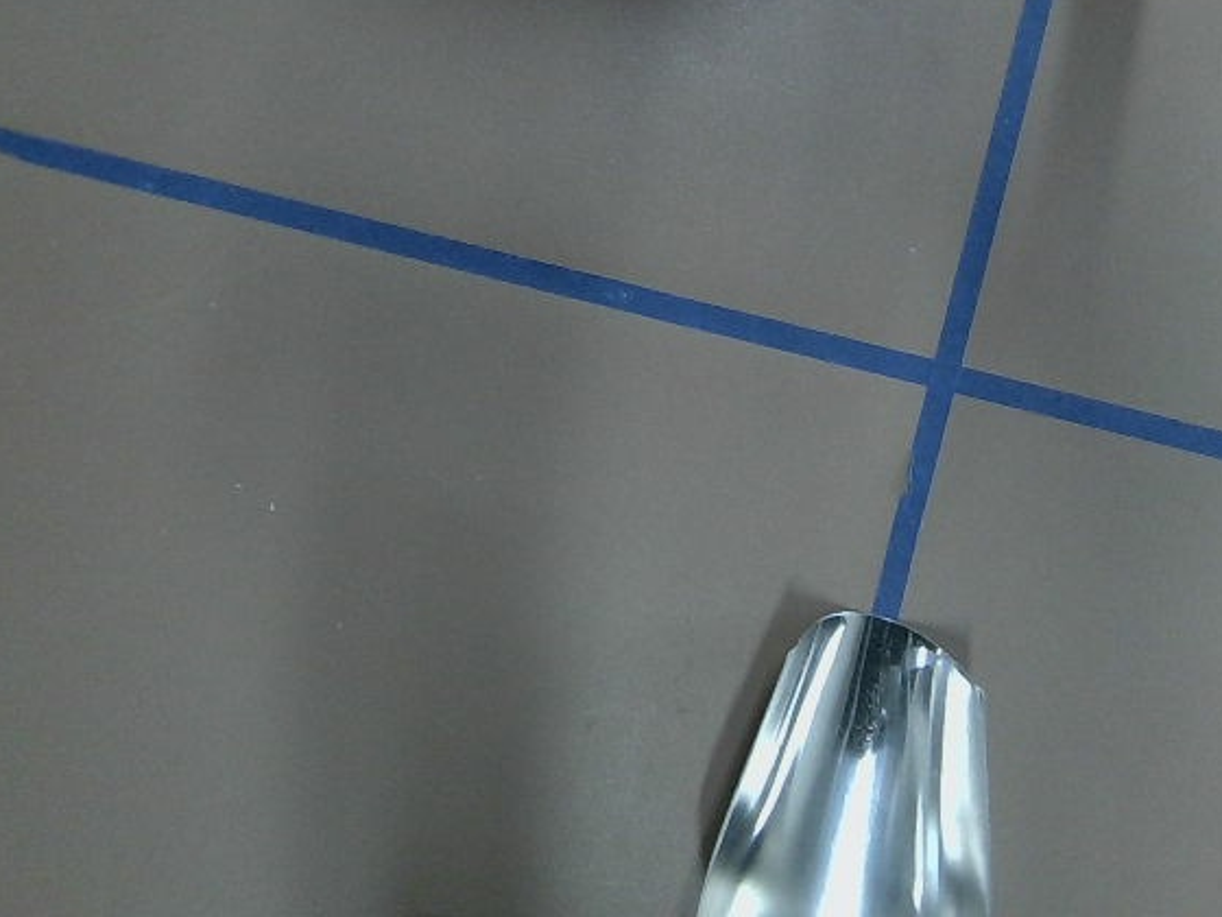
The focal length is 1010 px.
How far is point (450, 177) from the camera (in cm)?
35.5
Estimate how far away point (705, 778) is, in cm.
35.9
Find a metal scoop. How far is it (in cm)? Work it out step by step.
Position in the image: (858, 808)
Endpoints: (747, 764), (985, 764)
Span in the image = 985 - 747 = 238 px
Physical span ≈ 8.2 cm
Distance from the camera = focal length × physical span / span in the image = 1010 × 8.2 / 238 = 34.8 cm
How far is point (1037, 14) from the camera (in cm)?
36.4
